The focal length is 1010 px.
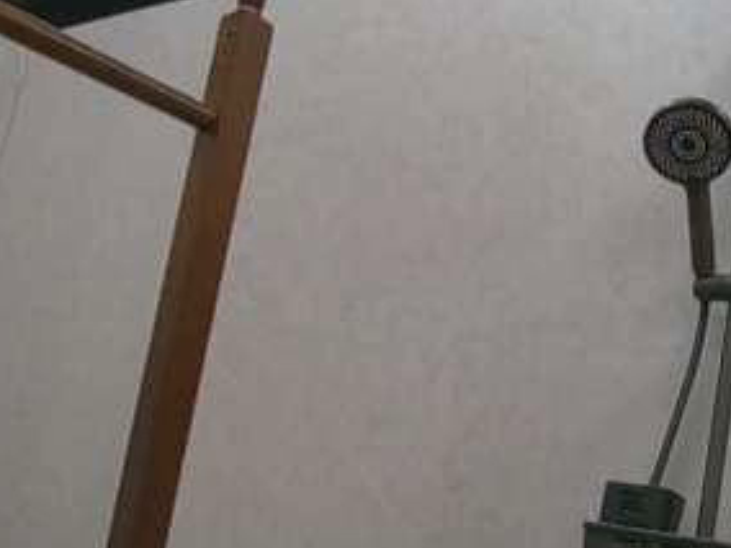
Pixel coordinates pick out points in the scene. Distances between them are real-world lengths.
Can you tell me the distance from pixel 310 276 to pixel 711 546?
2.953 feet

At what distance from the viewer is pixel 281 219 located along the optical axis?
1931 mm

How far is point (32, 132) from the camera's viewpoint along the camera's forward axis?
246.0 centimetres

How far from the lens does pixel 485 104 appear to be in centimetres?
175.3

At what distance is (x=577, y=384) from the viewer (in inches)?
58.93

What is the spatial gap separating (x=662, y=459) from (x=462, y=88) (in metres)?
0.756

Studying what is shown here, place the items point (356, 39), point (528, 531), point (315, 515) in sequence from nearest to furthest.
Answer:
point (528, 531) → point (315, 515) → point (356, 39)

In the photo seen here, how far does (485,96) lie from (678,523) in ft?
2.671

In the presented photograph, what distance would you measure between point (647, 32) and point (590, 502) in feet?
2.458

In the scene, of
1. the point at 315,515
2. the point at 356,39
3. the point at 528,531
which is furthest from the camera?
the point at 356,39

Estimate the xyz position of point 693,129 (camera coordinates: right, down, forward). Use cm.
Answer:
(42.0, -18.3, 128.9)

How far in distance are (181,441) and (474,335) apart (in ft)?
2.776

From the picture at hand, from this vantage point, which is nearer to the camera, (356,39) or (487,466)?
(487,466)

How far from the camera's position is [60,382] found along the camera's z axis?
7.032ft

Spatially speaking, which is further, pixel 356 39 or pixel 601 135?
pixel 356 39

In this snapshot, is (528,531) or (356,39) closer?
(528,531)

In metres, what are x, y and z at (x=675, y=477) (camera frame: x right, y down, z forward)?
(0.434, 0.284, 1.368)

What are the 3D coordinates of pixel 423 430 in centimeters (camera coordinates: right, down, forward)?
(9.5, 25.7, 162.0)

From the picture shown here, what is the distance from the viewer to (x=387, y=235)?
178.2cm

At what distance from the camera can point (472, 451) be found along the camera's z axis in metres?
1.560

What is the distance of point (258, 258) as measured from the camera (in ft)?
6.348

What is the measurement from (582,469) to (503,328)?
26.9 centimetres

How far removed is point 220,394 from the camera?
1876 mm
